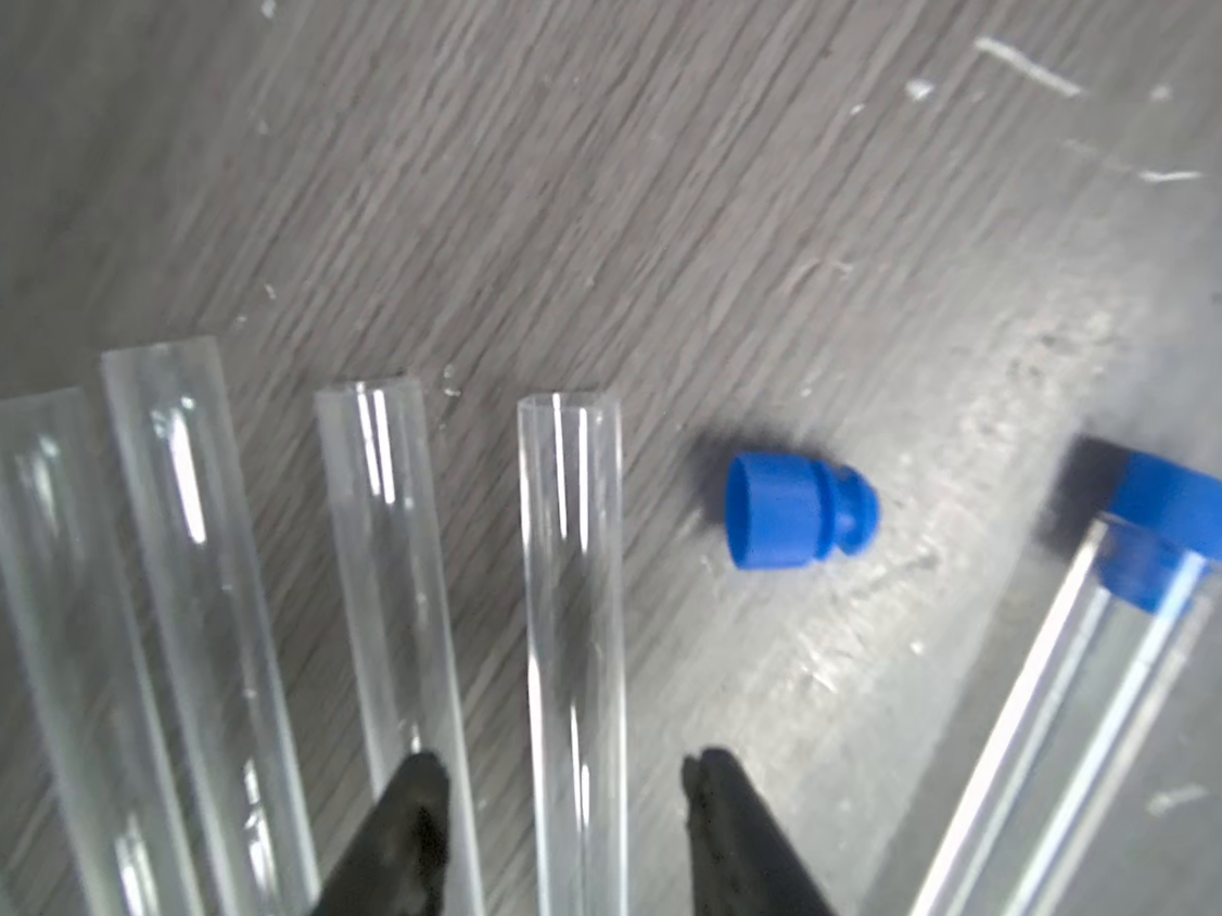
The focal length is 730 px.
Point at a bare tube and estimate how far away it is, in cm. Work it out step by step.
Position in the image: (570, 615)
Opposite edges: (529, 727), (627, 724)
Apparent span = √((627 − 529)² + (727 − 724)²) = 98 px
Real span ≈ 1.6 cm
Depth = focal length × real span / apparent span = 730 × 1.6 / 98 = 11.9 cm
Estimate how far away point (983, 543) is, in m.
0.12
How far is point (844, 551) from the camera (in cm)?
10.6
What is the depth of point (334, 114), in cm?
11.0
